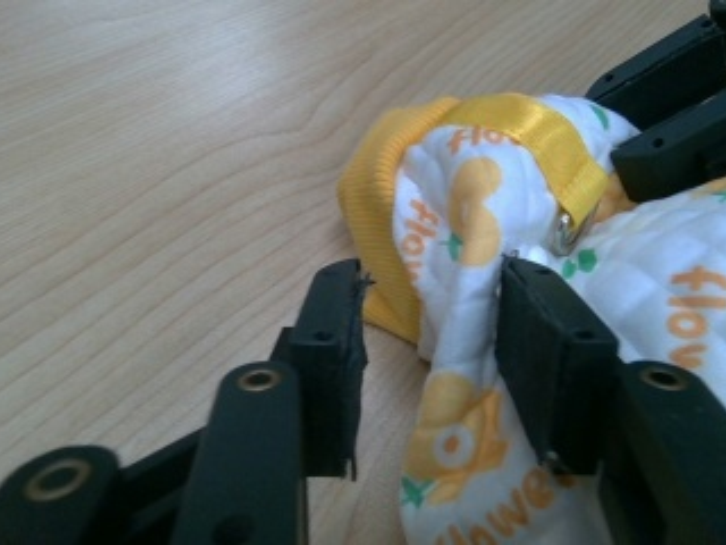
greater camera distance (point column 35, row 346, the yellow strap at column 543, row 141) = Point column 35, row 346
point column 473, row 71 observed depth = 231mm
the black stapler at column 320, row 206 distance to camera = Not visible
